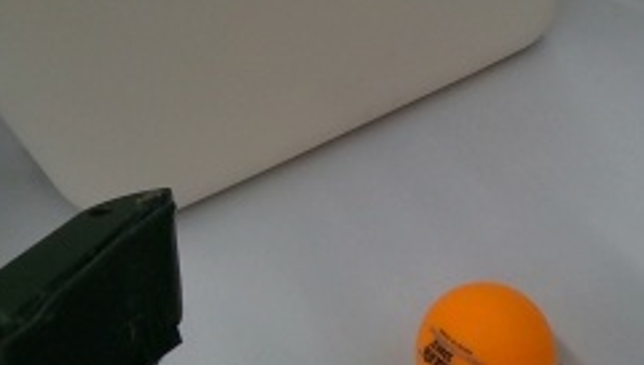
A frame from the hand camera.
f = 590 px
[request] When you look at this photo, can you tell me which of the two, the surface at <588, 157> or the ball at <487, 355>, is positioned farther away from the camera that took it?
[reply] The surface at <588, 157>.
[request] Which is nearer to the camera, would you say: the surface at <473, 189> or the surface at <81, 41>?
[reply] The surface at <81, 41>.
[request] What's the camera's distance to the surface at <371, 159>?
[reply] Roughly 0.253 metres.
[request] how far between the ball at <487, 355> and the surface at <371, 159>
[reply] Roughly 0.120 metres.
[request] Depth of the surface at <580, 221> from the viewer?
[reply] Roughly 0.216 metres.
[request] Give the depth of the surface at <240, 170> relative to the camera.
[reply] Roughly 0.239 metres.
[request] Camera distance of the surface at <272, 240>?
[reply] Roughly 0.232 metres.
[request] Find the real distance, not the image one, between the surface at <272, 240> and the surface at <588, 157>.
[reply] Roughly 0.137 metres.
